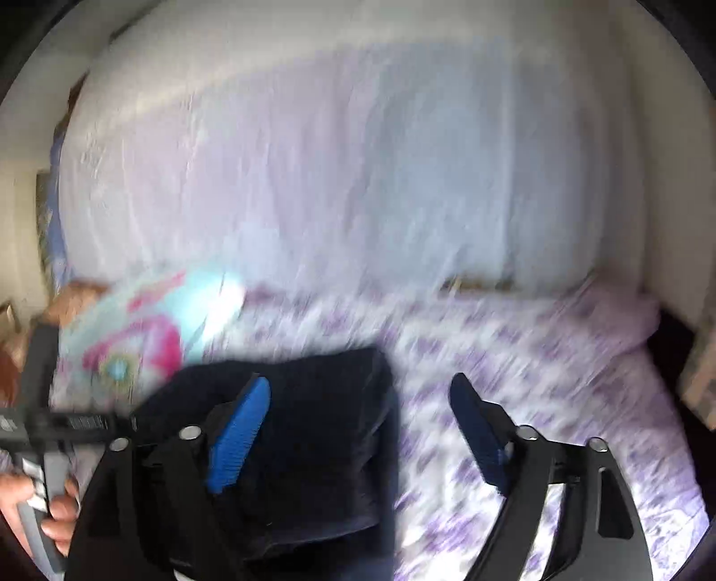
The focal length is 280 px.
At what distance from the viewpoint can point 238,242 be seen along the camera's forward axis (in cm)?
61.8

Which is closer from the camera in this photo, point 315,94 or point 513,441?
point 513,441

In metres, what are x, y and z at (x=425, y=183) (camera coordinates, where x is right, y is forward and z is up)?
(0.123, 0.469, 0.225)

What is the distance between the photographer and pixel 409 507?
0.258m

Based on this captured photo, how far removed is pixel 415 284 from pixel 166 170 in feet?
2.298

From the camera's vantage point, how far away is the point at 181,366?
0.422 meters

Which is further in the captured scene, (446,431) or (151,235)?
(151,235)

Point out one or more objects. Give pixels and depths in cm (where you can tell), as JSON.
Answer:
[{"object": "white covered headboard", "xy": [358, 179], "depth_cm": 50.7}, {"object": "pants", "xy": [322, 429]}]

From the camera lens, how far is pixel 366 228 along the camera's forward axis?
1.769 feet

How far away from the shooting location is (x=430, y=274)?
535 millimetres

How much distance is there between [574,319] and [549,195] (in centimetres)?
25.0

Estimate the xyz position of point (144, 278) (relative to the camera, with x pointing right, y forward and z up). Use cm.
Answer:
(-63.5, 63.0, 7.7)

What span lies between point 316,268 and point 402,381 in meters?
0.316

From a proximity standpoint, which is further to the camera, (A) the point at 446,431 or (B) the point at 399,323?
(B) the point at 399,323

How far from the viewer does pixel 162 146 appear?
19.89 inches

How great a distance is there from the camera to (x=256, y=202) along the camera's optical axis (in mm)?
571

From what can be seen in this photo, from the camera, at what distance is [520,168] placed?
1.366 ft

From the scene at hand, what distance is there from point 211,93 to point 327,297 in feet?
1.989
